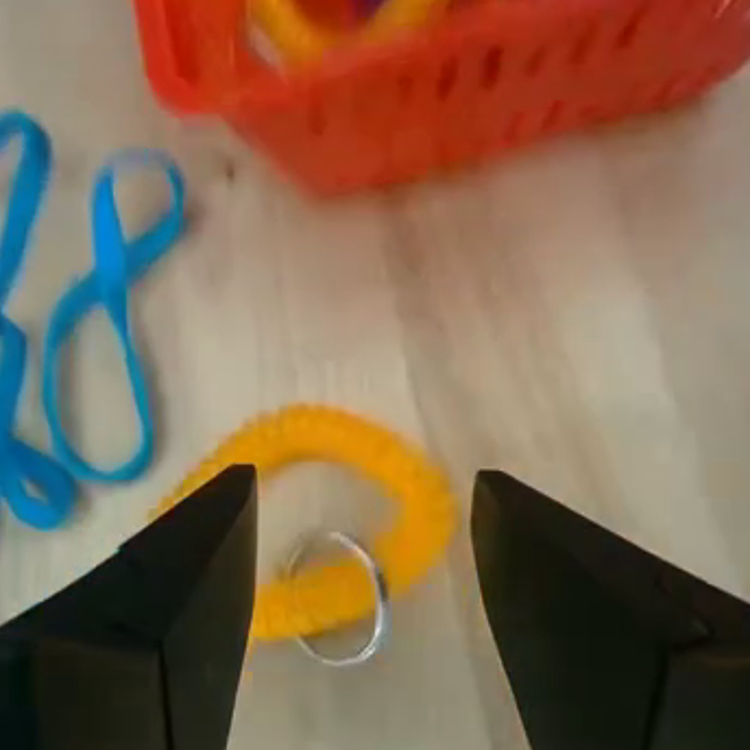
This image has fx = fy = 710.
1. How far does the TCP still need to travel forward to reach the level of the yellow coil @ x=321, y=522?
Roughly 3.3 centimetres ahead of the tips.
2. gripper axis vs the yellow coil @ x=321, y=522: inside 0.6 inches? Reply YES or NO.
NO.
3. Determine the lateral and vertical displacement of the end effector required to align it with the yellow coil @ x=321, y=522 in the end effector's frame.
Go 0.4 centimetres to the left and 2.5 centimetres down.
